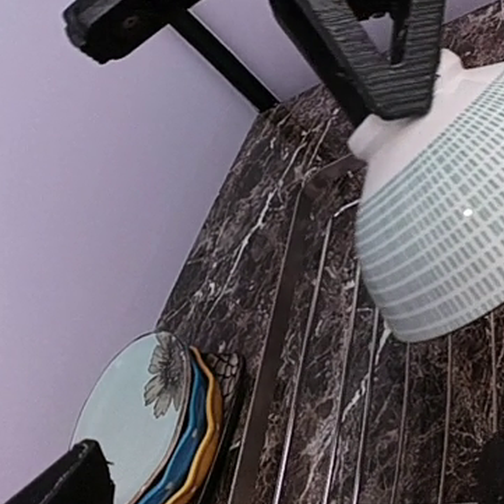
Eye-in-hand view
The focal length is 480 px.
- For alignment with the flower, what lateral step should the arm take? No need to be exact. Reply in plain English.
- Looks like 11 cm to the left.
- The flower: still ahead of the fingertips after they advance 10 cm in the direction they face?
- yes
